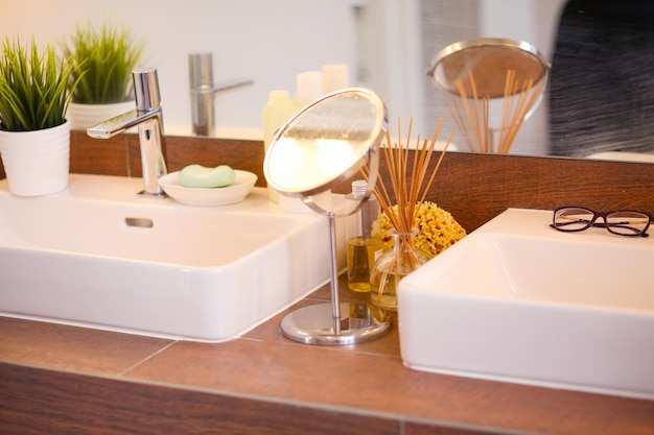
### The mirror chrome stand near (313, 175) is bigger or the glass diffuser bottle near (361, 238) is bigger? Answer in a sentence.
Of the mirror chrome stand near (313, 175) and the glass diffuser bottle near (361, 238), the bigger one in real life is the mirror chrome stand.

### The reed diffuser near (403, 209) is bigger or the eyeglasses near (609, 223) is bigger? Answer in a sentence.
Of the reed diffuser near (403, 209) and the eyeglasses near (609, 223), the bigger one in real life is the reed diffuser.

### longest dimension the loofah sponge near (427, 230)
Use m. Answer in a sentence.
The length of the loofah sponge near (427, 230) is about 0.13 meters.

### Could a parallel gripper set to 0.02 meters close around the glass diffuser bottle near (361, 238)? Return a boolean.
false

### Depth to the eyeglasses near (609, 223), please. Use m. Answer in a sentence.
The distance between the camera and the eyeglasses near (609, 223) comes out to 2.02 meters.

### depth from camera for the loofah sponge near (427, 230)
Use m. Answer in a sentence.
The z-distance from the camera to the loofah sponge near (427, 230) is 2.08 meters.

